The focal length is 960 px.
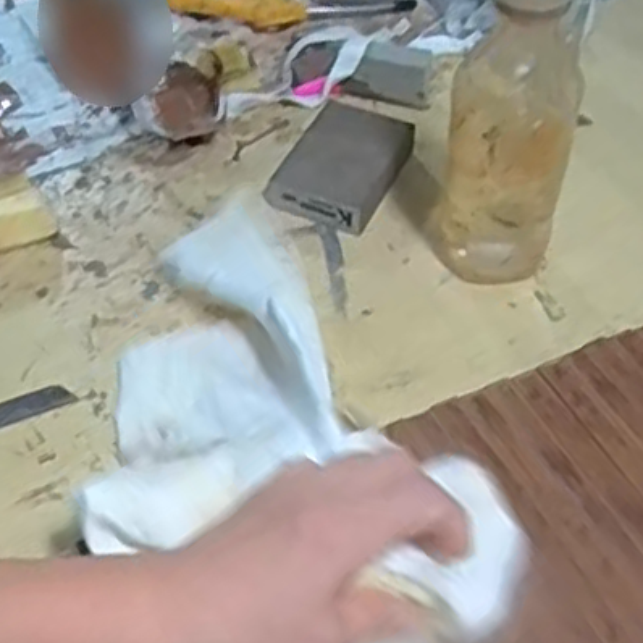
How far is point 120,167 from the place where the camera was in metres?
0.709

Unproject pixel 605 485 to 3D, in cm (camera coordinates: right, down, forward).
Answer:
(13.8, 8.0, 46.7)

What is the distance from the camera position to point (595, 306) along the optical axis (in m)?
0.624

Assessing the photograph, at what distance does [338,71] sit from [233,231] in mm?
172

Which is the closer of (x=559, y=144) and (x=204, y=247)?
(x=559, y=144)

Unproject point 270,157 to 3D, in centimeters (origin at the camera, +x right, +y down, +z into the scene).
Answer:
(-3.8, -12.1, 71.8)

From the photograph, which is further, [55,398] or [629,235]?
[629,235]

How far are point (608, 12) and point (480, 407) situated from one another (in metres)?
0.492

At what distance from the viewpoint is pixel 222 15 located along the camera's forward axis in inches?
33.34

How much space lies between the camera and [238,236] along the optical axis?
0.651 meters

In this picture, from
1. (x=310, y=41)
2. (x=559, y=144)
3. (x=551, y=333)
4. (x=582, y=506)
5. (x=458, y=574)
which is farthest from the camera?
(x=310, y=41)

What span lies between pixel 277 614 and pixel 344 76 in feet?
1.619

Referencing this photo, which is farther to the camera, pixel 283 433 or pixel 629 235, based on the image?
pixel 629 235

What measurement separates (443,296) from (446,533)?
256mm

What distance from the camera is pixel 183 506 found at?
0.428m

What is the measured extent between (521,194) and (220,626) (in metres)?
0.333

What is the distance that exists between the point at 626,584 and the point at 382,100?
44.3cm

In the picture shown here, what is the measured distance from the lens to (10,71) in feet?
2.609

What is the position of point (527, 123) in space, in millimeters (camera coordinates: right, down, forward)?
(113, -108, 533)

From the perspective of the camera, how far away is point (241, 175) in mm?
704

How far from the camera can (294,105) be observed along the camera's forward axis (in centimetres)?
75.5

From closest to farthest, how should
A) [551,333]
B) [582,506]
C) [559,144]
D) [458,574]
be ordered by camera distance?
[458,574] → [582,506] → [559,144] → [551,333]

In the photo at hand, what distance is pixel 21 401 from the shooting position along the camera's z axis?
57.2 cm
